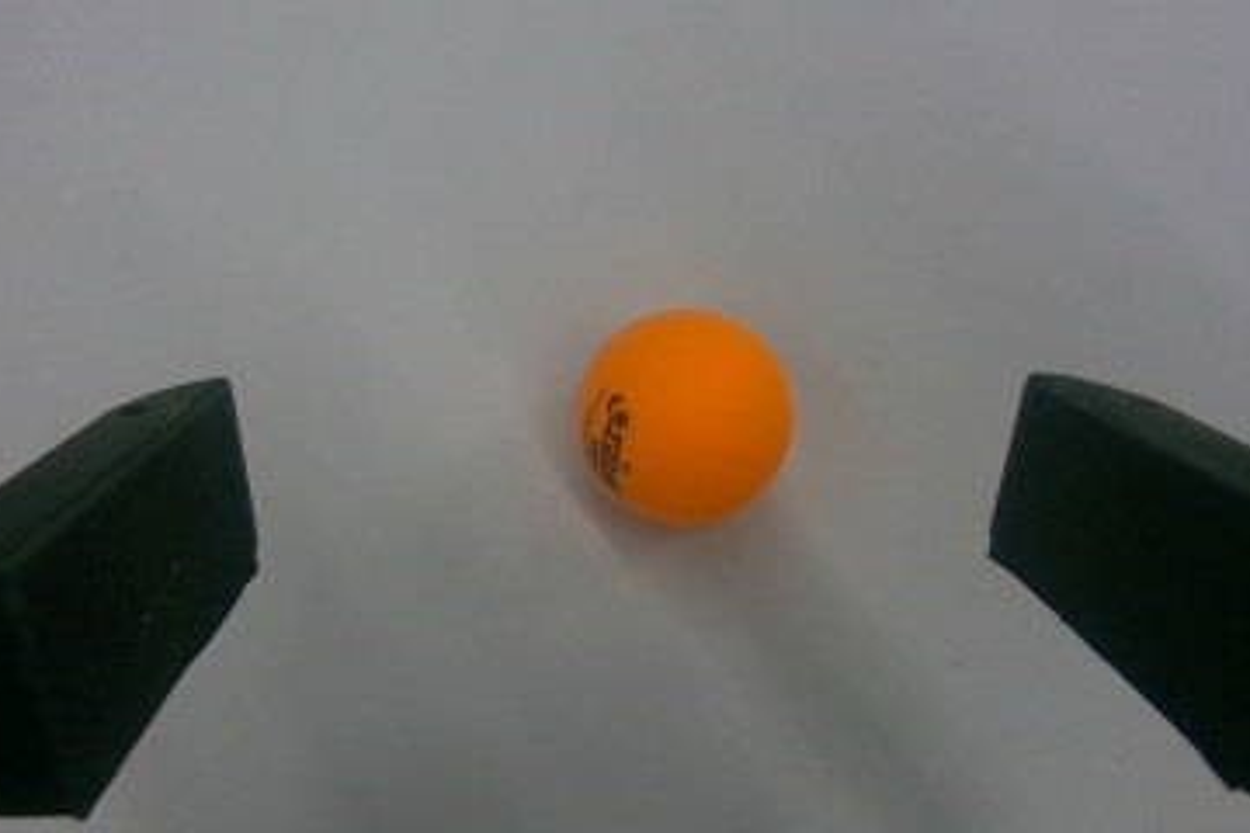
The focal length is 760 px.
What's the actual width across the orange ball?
38 millimeters

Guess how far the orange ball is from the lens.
127 millimeters

